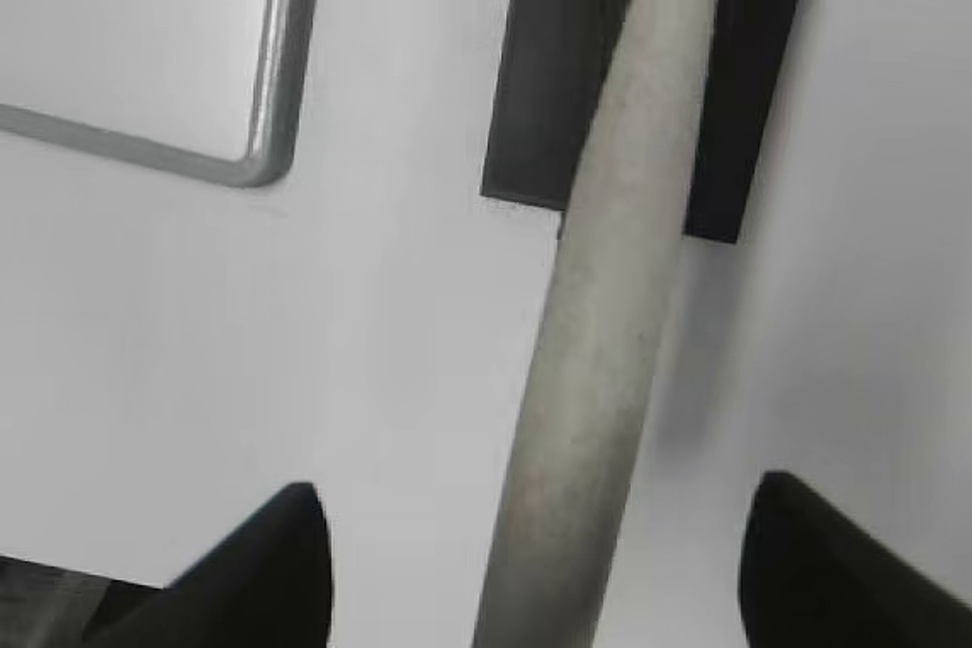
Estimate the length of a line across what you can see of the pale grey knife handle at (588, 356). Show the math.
Physical span ≈ 1.9 cm
Opposite edges: (536, 344), (655, 372)
Apparent span = √((655 − 536)² + (372 − 344)²) = 122 px
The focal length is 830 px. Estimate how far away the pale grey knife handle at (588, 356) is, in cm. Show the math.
Depth = focal length × physical span / apparent span = 830 × 1.9 / 122 = 12.9 cm
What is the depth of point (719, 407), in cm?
27.3
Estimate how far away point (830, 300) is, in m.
0.261
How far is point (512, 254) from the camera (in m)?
0.265
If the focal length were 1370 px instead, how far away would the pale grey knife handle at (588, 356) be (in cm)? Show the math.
Depth = focal length × physical span / apparent span = 1370 × 1.9 / 122 = 21.3 cm
